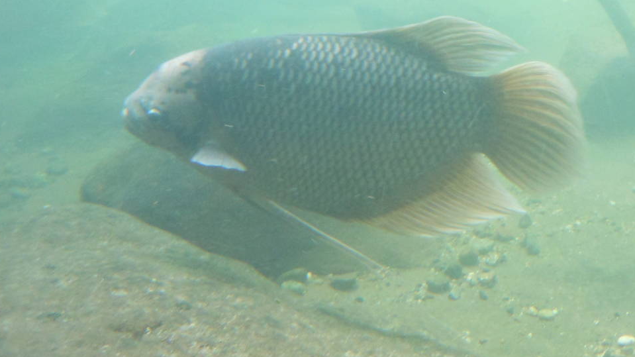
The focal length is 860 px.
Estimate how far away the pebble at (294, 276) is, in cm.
139.0
